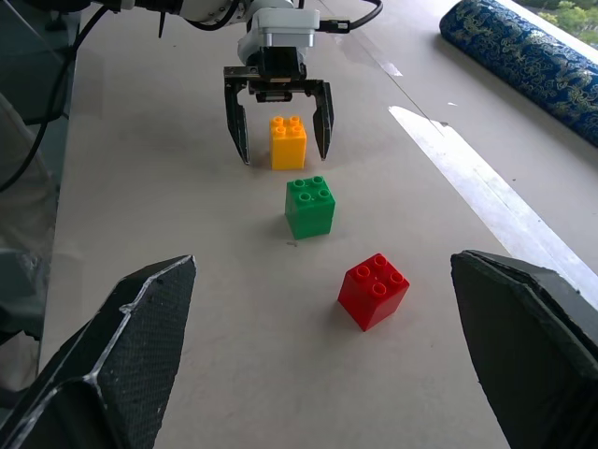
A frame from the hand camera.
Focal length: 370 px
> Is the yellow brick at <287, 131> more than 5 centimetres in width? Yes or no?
No.
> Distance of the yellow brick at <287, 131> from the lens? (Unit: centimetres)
Around 33.1 centimetres.
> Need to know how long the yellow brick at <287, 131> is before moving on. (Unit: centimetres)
Around 4.6 centimetres.
